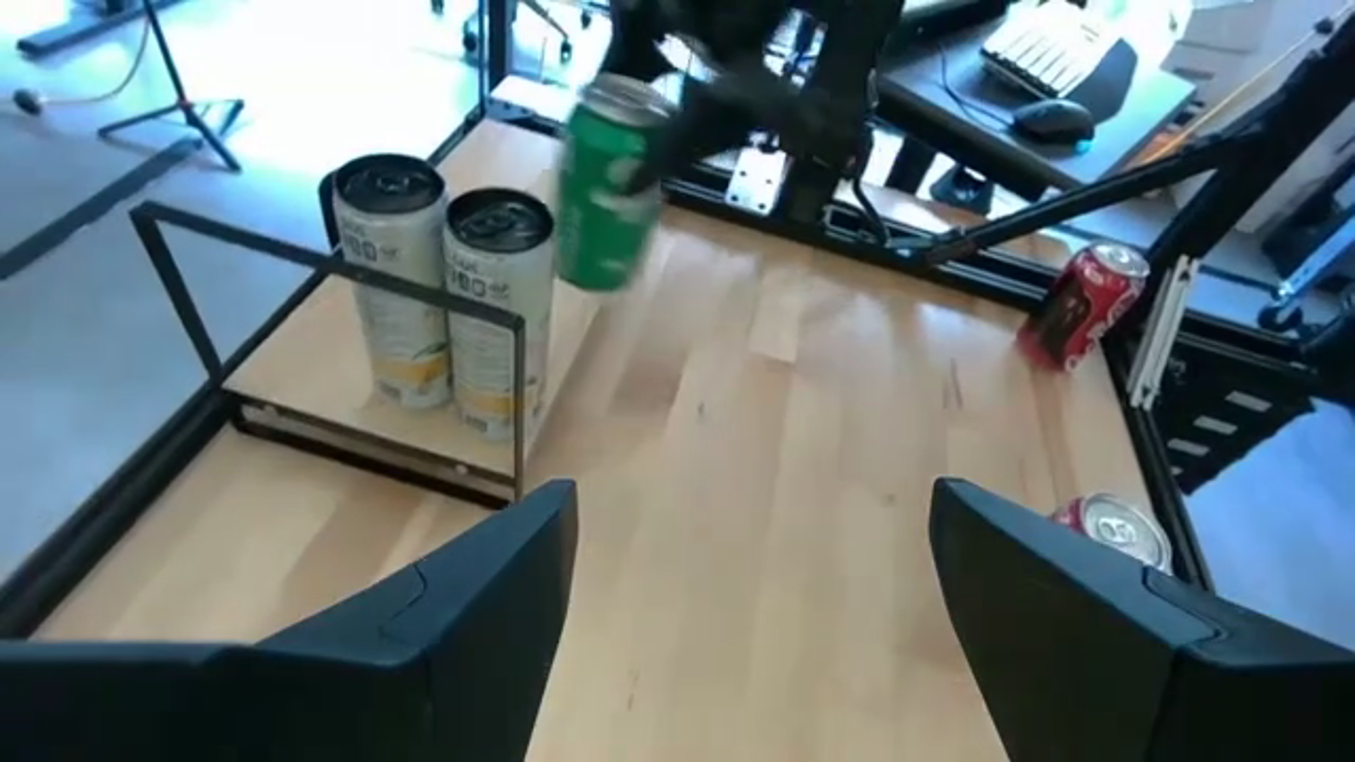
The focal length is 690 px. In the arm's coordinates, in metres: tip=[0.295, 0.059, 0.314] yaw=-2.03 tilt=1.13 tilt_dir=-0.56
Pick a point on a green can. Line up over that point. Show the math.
Green can: at (615, 180)
Where the gripper would land: below the image
Offset right in the image ≈ -0.027 m
Offset up in the image ≈ 0.292 m
Image right, in the arm's axes = (cos(yaw), sin(yaw)) = (cos(-2.03), sin(-2.03)) = (-0.443, -0.896)
Image up, in the arm's axes = (-sin(yaw), cos(yaw)) = (0.896, -0.443)
Move = offset right * image right + offset up * image up = -0.027 * (-0.443, -0.896) + 0.292 * (0.896, -0.443) = (0.274, -0.105) m
Goal = tip + move = (0.295, 0.059) + (0.274, -0.105) = (0.569, -0.046) m
Distance to move = sqrt(0.274^2 + (-0.105)^2) = 0.293 m
Lined up to begin with (within 0.02 m)? 0.293 >= 0.02, so no
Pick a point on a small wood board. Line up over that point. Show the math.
Small wood board: at (337, 403)
Where the gripper would land: below the image
Offset right in the image ≈ -0.182 m
Offset up in the image ≈ 0.238 m
Image right, in the arm's axes = (cos(yaw), sin(yaw)) = (cos(-2.03), sin(-2.03)) = (-0.443, -0.896)
Image up, in the arm's axes = (-sin(yaw), cos(yaw)) = (0.896, -0.443)
Move = offset right * image right + offset up * image up = -0.182 * (-0.443, -0.896) + 0.238 * (0.896, -0.443) = (0.294, 0.058) m
Goal = tip + move = (0.295, 0.059) + (0.294, 0.058) = (0.589, 0.117) m
Distance to move = sqrt(0.294^2 + 0.058^2) = 0.300 m
Lined up to begin with (within 0.02 m)? 0.300 >= 0.02, so no
